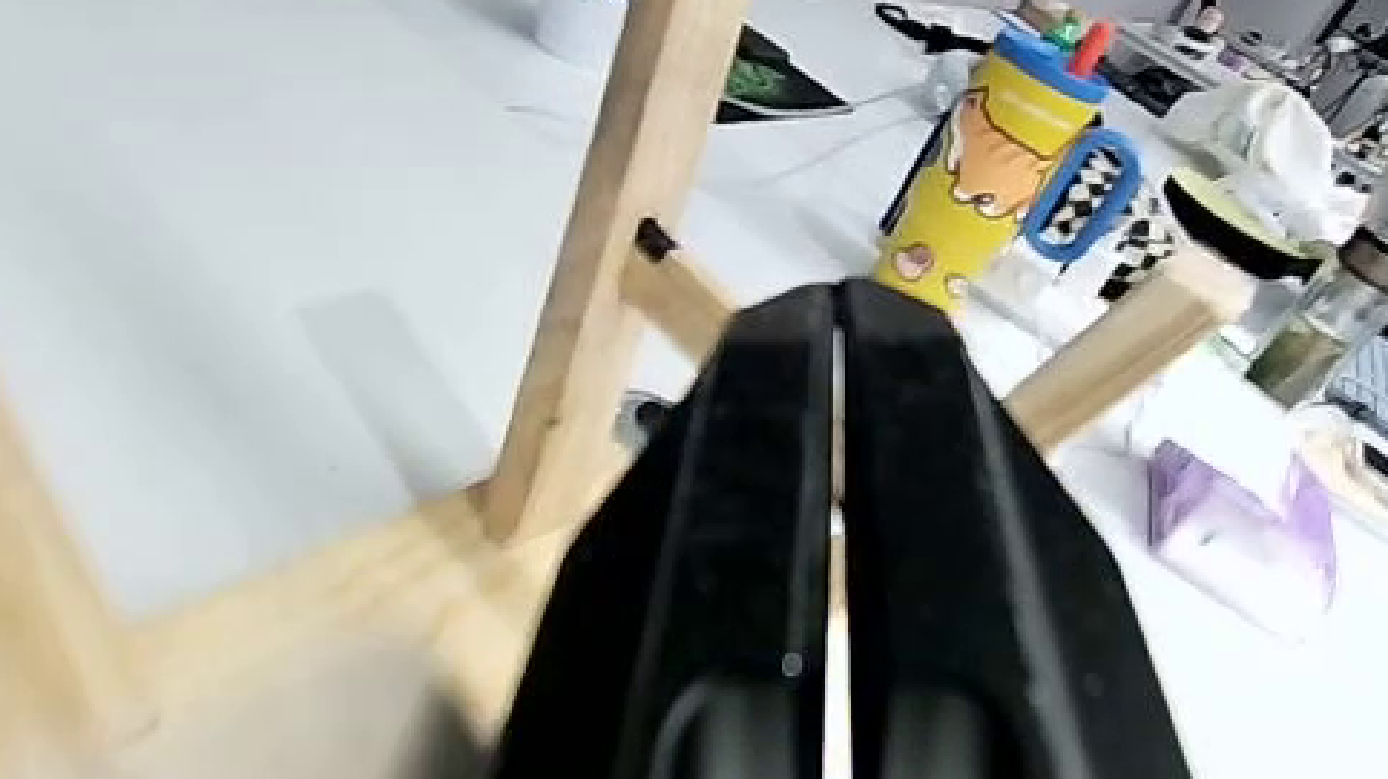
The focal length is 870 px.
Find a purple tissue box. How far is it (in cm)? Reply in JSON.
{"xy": [1254, 544], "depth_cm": 50.2}
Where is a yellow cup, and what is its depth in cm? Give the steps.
Pixel: (1012, 148)
Edges: (933, 146), (1100, 235)
Span in pixels = √((1100 − 933)² + (235 − 146)²) = 189 px
True span ≈ 13.0 cm
Depth = focal length × true span ÷ span in pixels = 870 × 13.0 ÷ 189 = 59.8 cm
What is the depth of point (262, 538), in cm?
28.6
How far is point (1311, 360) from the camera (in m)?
0.740
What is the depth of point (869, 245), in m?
0.714
